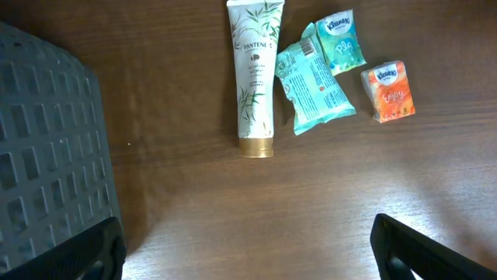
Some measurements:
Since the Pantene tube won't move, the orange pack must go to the left in the image to meet it.
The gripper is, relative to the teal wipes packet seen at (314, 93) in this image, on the left.
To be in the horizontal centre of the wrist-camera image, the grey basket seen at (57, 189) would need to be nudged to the right.
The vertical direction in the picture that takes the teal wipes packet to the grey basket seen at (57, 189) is down.
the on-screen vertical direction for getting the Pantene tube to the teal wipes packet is down
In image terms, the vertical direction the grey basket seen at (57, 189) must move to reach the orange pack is up.
